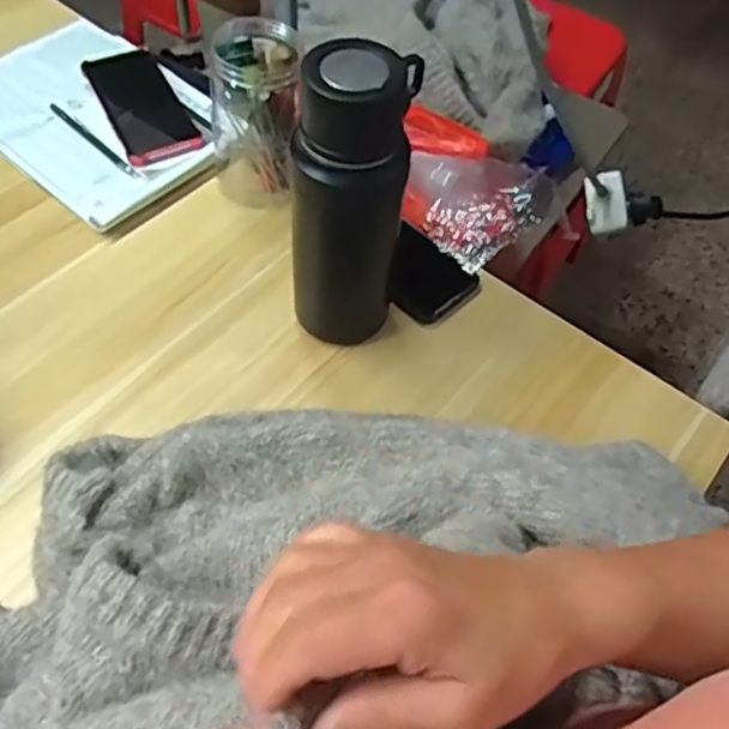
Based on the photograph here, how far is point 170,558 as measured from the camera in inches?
16.39

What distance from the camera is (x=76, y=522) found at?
1.473ft

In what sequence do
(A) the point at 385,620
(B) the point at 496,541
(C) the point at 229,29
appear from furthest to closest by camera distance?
1. (C) the point at 229,29
2. (B) the point at 496,541
3. (A) the point at 385,620

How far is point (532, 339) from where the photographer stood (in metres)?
0.654

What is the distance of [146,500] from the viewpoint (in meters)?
0.483

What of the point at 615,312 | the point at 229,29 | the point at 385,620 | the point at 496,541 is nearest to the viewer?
the point at 385,620

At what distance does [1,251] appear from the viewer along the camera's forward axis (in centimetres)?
66.4

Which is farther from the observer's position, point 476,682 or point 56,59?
point 56,59

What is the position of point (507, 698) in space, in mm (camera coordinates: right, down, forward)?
(47, 110, 238)

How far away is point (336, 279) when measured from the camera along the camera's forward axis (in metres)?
0.580

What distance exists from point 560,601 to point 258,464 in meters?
0.281

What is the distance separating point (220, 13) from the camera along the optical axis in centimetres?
102.3

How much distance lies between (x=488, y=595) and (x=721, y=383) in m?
0.478

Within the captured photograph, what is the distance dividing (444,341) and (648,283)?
1108 mm

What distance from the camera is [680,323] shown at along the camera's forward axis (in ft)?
4.989

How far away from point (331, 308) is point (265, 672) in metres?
0.394

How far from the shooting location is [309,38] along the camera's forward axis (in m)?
0.986

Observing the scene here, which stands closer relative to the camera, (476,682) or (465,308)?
(476,682)

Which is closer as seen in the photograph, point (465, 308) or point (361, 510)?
point (361, 510)

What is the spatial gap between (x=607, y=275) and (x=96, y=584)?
1416mm

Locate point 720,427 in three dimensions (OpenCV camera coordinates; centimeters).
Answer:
(29.5, 5.2, 60.0)

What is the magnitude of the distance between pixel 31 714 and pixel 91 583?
0.076 m

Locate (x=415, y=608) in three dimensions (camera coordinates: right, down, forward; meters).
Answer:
(0.016, 0.079, 0.234)
